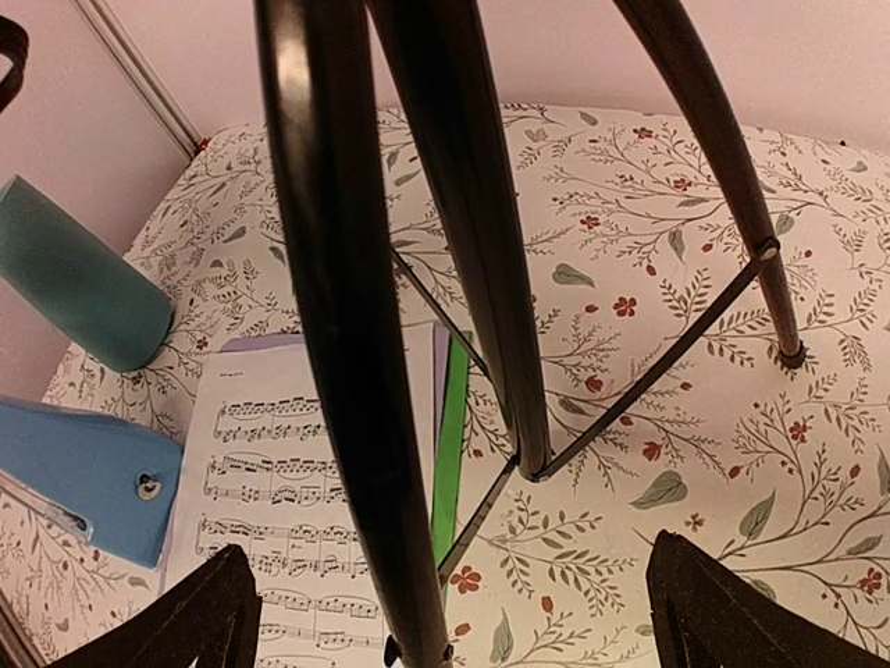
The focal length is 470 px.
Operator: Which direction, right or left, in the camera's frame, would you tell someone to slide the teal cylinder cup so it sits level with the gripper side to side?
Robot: right
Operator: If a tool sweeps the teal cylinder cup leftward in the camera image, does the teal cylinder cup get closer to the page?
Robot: no
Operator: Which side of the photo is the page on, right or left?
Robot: left
